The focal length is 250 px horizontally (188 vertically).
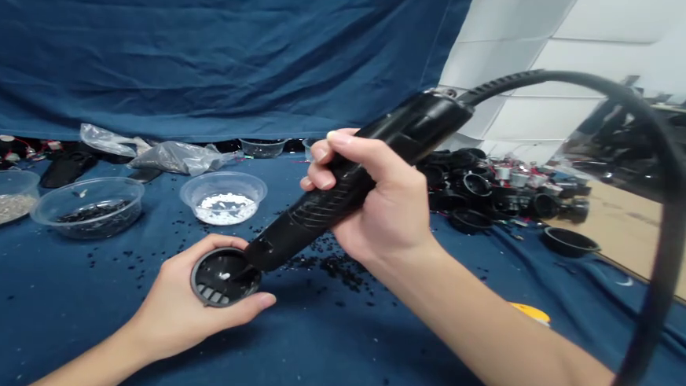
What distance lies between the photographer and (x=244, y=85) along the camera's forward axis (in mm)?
507

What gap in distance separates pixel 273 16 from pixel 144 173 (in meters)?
0.515

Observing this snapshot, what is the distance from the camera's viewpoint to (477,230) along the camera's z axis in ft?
1.664

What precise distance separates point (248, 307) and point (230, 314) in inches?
0.55

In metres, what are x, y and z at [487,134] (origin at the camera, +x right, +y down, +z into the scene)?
(0.310, -0.178, 0.646)

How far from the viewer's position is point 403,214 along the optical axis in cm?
14.8

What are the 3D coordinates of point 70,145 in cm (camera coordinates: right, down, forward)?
(-63.5, -14.0, 43.8)

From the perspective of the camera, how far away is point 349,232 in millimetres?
182

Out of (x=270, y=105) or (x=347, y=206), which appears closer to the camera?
(x=347, y=206)

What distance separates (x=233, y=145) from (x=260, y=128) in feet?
0.321

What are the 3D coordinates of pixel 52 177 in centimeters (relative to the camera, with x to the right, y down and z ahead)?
(-55.1, -3.0, 35.8)

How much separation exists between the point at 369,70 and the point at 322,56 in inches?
4.94

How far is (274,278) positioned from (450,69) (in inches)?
27.73

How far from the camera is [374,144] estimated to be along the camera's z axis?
0.462 feet

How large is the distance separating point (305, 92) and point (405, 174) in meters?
0.562

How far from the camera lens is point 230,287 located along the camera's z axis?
21.9 centimetres

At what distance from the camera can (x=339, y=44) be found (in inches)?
20.10

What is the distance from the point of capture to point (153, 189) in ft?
1.381

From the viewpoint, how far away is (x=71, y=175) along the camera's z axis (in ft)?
1.255
